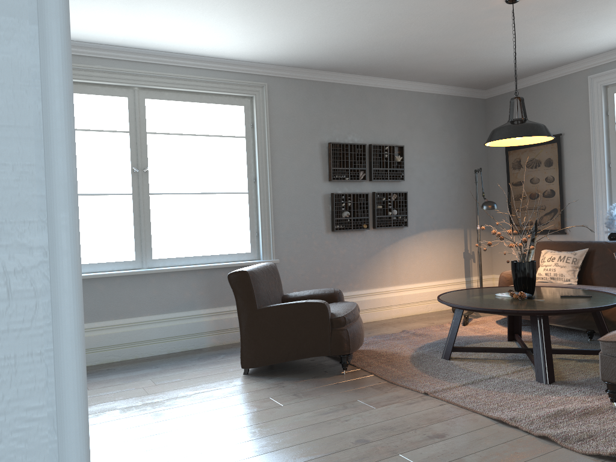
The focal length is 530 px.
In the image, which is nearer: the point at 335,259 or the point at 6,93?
the point at 6,93

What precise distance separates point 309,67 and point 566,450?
13.9 ft

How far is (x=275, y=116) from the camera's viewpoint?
5.47m

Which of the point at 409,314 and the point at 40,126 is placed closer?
the point at 40,126

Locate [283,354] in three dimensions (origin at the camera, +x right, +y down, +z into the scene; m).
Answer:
(-0.18, 0.93, 3.92)

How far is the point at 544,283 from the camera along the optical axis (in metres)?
5.12

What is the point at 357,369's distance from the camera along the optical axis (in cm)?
402

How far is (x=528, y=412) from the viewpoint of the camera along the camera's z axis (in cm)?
291

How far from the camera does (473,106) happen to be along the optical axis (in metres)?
6.86

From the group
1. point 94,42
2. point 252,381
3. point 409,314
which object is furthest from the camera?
point 409,314

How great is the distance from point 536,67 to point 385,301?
3.09m

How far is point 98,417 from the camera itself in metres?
3.23

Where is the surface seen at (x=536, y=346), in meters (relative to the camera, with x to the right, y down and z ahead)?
(1.52, 0.79, 3.53)

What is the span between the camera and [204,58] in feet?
16.5

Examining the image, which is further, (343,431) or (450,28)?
(450,28)

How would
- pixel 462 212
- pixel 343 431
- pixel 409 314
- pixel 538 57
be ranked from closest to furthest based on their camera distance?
pixel 343 431, pixel 538 57, pixel 409 314, pixel 462 212

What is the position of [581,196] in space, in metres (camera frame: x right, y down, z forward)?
(3.00, -0.34, 5.86)

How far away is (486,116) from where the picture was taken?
274 inches

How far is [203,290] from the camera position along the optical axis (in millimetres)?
5060

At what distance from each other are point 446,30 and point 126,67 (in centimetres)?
284

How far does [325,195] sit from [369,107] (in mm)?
1164

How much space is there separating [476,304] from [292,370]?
1456 mm

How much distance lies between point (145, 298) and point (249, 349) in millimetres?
1343
